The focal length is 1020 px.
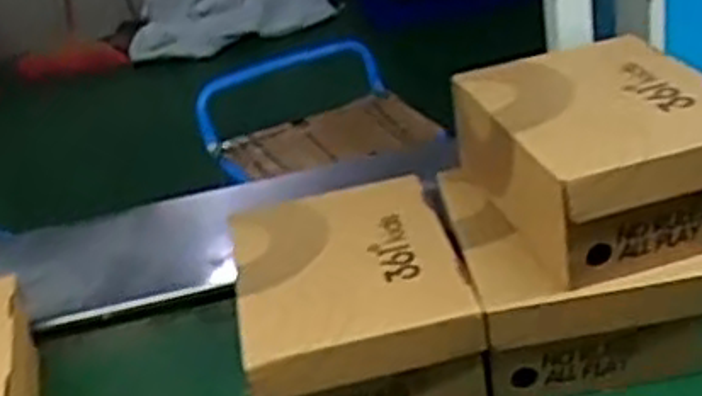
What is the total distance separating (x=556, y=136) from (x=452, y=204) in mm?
253

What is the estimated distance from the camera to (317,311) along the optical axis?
91.6 cm

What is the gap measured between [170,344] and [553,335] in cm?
42.6

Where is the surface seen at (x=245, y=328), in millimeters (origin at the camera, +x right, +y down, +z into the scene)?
(-92, 115, 899)

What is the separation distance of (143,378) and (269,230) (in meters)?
0.200

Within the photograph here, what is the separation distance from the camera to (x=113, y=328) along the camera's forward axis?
1.147 metres

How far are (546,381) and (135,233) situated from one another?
61.6cm

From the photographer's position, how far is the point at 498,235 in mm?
1052

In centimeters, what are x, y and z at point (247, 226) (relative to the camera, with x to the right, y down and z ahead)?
(-11.0, 3.1, 108.9)

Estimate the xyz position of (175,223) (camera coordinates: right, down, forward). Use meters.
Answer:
(-0.230, 0.034, 1.353)

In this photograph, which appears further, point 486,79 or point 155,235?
point 155,235

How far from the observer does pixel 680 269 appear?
908 mm

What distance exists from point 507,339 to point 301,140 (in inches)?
43.94

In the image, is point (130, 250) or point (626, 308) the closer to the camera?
point (626, 308)

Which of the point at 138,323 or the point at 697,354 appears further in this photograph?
the point at 138,323

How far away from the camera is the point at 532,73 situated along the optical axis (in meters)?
1.053

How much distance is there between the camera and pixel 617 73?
3.395 feet

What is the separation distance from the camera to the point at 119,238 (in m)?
1.318

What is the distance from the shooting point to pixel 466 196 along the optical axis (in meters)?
1.128

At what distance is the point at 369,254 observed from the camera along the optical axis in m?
1.015

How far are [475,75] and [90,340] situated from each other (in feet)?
1.674

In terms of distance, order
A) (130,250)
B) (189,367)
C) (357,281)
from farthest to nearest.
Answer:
(130,250) > (189,367) > (357,281)

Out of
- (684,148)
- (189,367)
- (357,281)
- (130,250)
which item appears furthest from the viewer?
(130,250)
